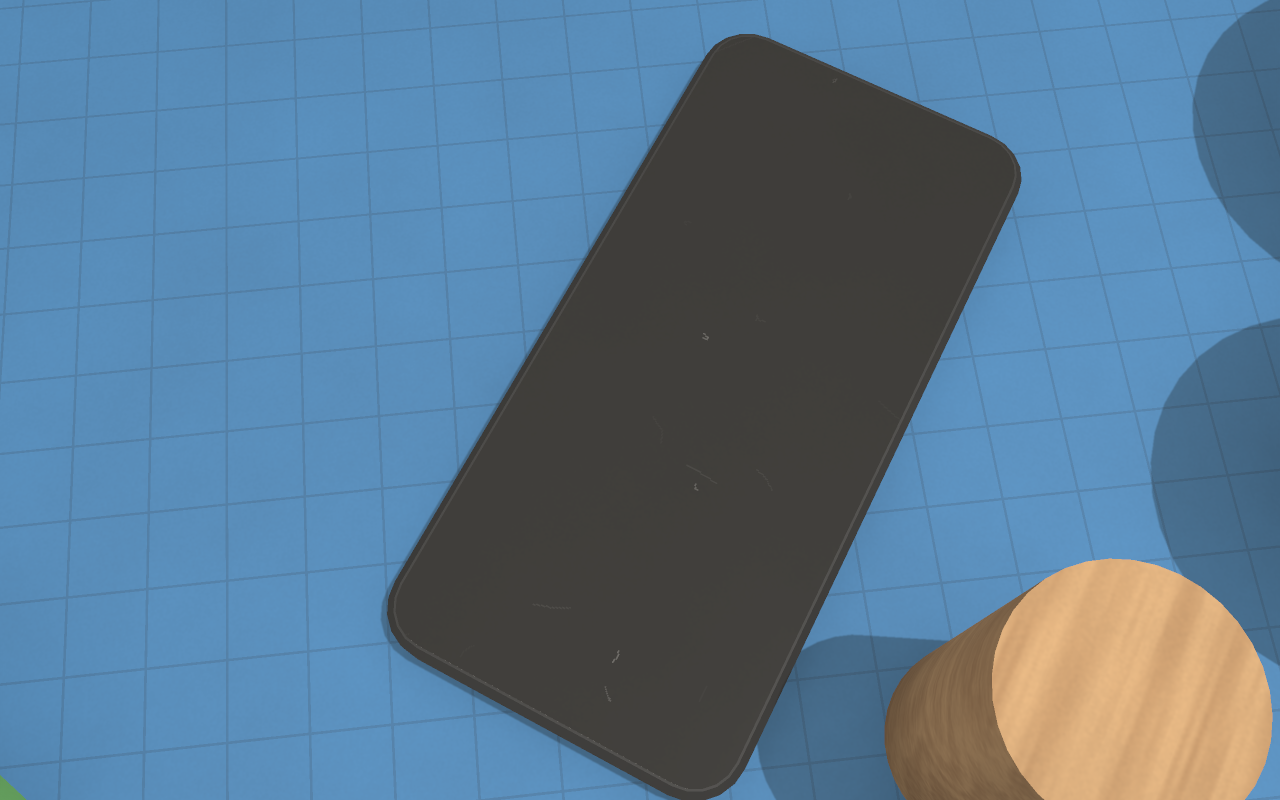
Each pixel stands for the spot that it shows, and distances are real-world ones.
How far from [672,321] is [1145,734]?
0.425 feet

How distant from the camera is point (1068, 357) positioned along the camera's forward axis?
274 millimetres

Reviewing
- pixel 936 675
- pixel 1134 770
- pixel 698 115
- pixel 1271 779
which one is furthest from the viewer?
pixel 698 115

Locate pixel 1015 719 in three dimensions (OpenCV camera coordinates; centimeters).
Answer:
(5.1, 4.3, 17.3)

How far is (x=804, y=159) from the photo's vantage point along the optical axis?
0.921 ft

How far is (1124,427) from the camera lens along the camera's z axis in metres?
0.269

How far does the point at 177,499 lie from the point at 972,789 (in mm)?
166

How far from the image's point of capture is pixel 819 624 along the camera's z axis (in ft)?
0.836

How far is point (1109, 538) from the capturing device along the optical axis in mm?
261

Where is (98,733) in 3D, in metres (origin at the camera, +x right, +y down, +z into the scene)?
(-0.105, 0.065, 0.247)

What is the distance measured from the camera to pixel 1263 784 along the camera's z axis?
0.804 feet

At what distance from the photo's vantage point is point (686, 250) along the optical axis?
27.3cm

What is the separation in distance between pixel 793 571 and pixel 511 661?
58 mm

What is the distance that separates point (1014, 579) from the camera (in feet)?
0.847

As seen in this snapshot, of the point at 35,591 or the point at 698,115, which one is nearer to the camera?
the point at 35,591

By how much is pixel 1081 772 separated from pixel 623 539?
10.5 cm

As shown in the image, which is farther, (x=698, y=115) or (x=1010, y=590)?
(x=698, y=115)
